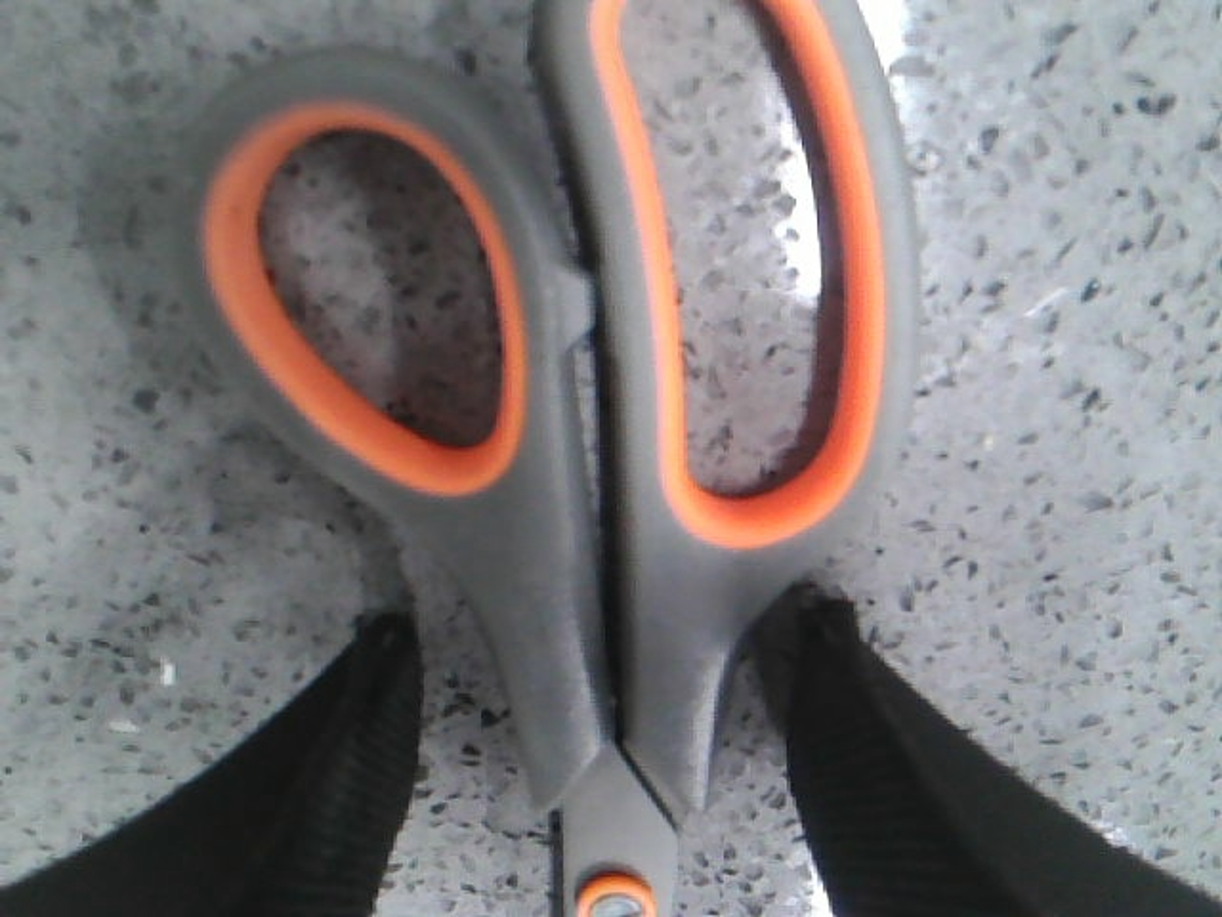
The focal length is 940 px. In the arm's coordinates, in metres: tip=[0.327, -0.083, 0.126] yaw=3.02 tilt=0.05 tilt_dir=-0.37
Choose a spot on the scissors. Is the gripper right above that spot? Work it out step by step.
Scissors: at (571, 383)
Where the gripper would land: (609, 688)
Error right in the image ≈ -0.006 m
Error up in the image ≈ 0.039 m
Image right, in the arm's axes = (cos(yaw), sin(yaw)) = (cos(3.02), sin(3.02)) = (-0.993, 0.121)
Image up, in the arm's axes = (-sin(yaw), cos(yaw)) = (-0.121, -0.993)
Move = error right × image right + error up × image up = -0.006 × (-0.993, 0.121) + 0.039 × (-0.121, -0.993) = (0.001, -0.039) m
New position = tip + move = (0.327, -0.083) + (0.001, -0.039) = (0.328, -0.122) m
Length of the move = √(0.001² + (-0.039)²) = 0.039 m
Lined up (within 0.02 m)? 0.039 ≥ 0.02, so no
